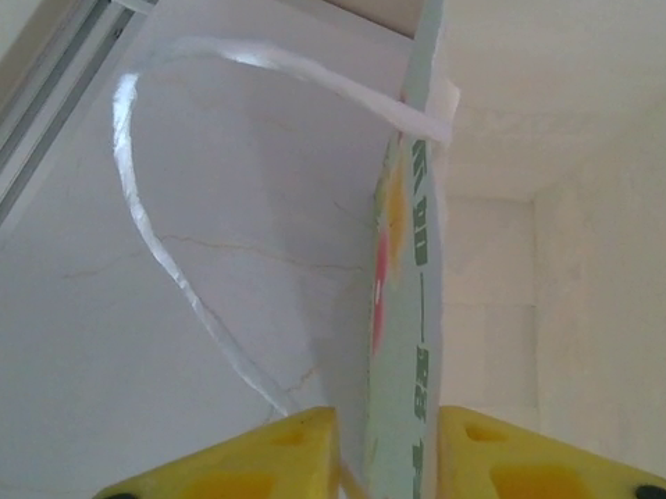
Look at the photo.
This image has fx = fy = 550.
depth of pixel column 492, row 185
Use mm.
~341 mm
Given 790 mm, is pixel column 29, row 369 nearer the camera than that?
Yes
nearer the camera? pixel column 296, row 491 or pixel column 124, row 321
Pixel column 296, row 491
